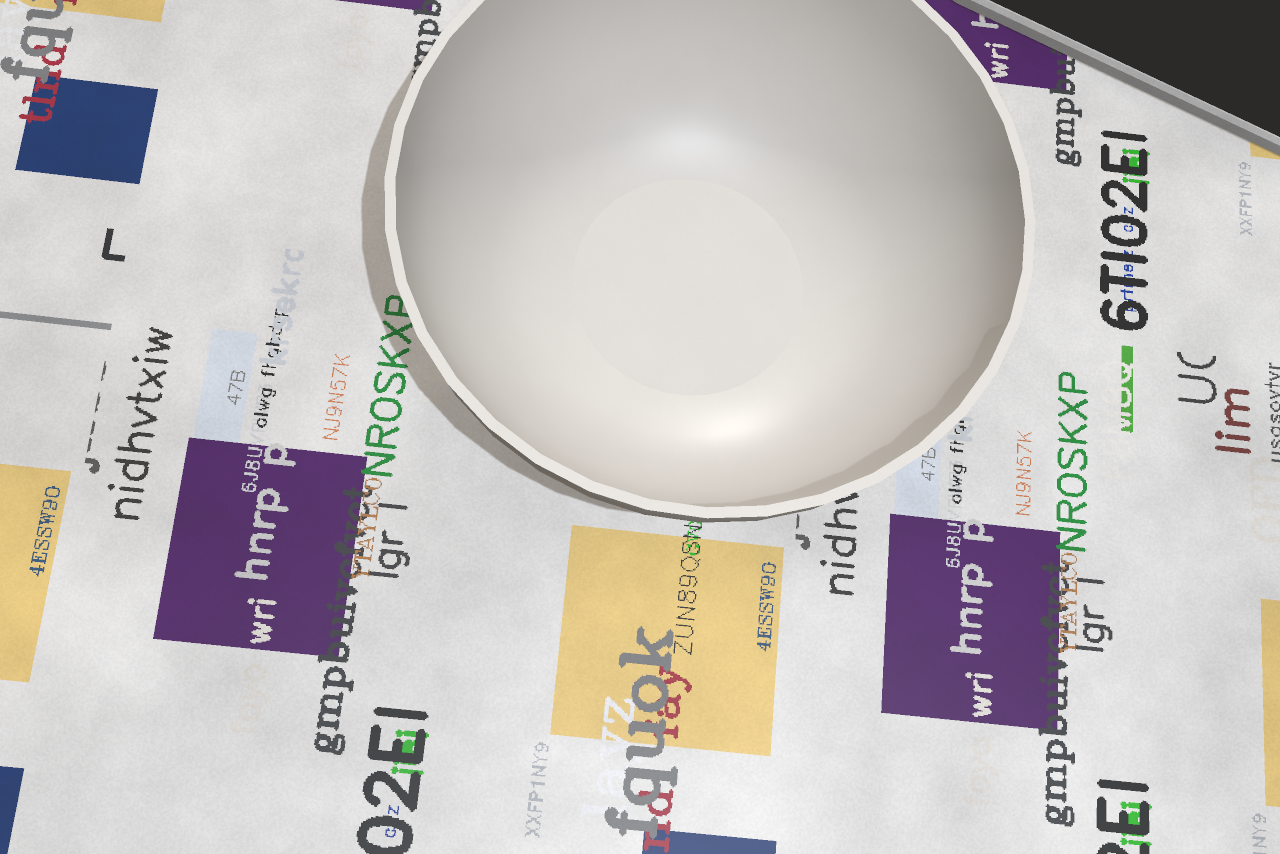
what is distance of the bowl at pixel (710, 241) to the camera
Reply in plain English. Roughly 52.1 cm from the viewpoint.
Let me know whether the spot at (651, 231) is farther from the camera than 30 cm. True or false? True.
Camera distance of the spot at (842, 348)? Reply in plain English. About 50.9 cm.
